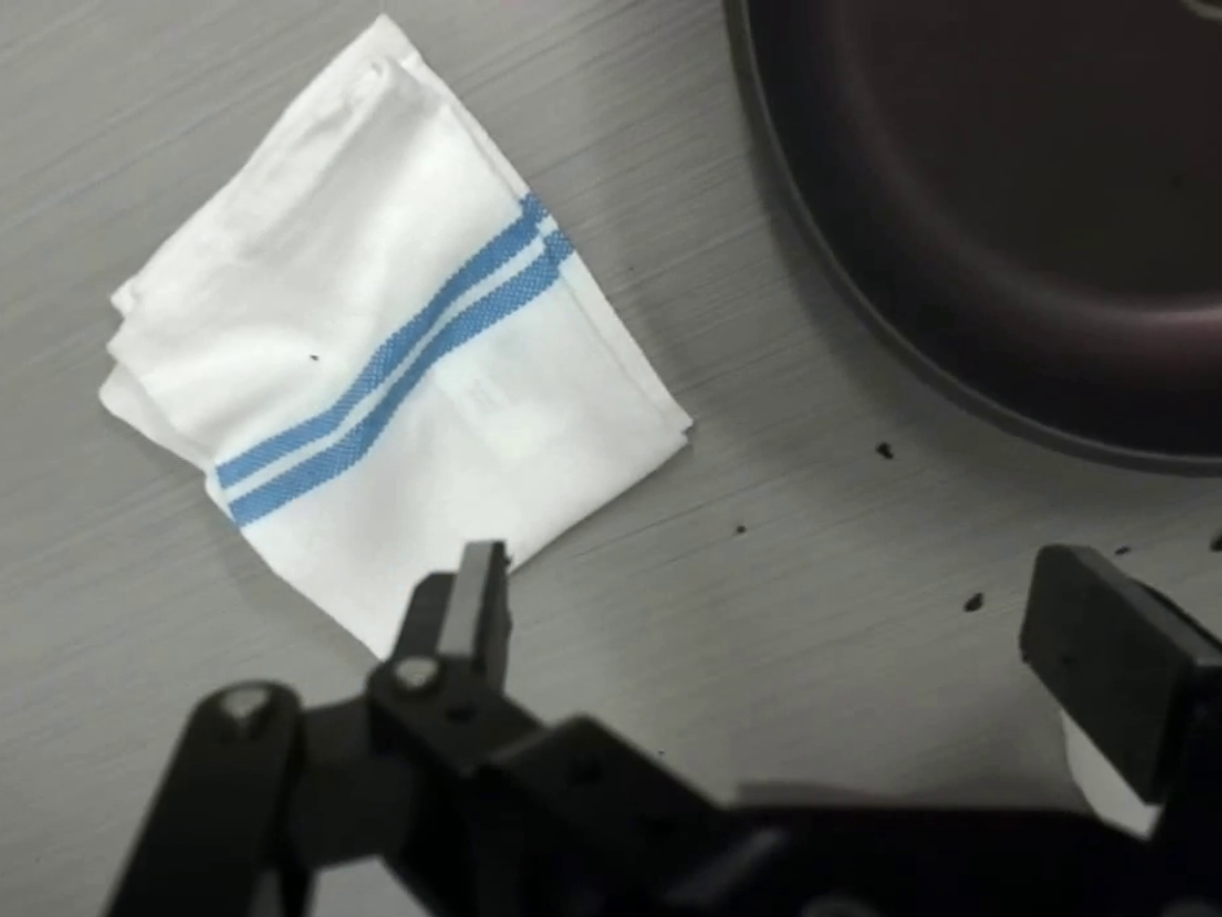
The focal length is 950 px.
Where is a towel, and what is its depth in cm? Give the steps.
Position in the image: (378, 355)
Endpoints: (225, 185), (532, 554)
Apparent span = sqrt((532 - 225)^2 + (554 - 185)^2) = 480 px
Actual span: about 16.2 cm
Distance = focal length * actual span / apparent span = 950 * 16.2 / 480 = 32.1 cm
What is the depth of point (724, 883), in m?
0.077
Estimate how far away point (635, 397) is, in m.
0.319
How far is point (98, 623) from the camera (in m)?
0.382
